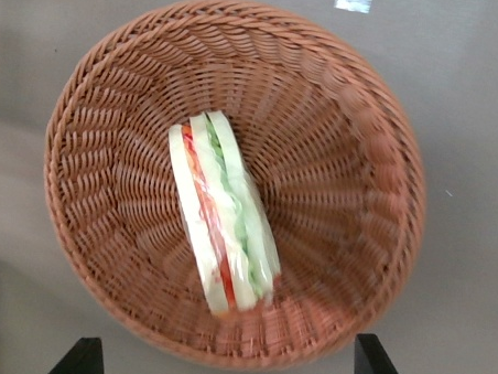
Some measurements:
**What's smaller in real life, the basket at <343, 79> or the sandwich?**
the sandwich

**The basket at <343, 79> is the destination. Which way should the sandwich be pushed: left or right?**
right

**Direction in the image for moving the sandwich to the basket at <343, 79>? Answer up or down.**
up

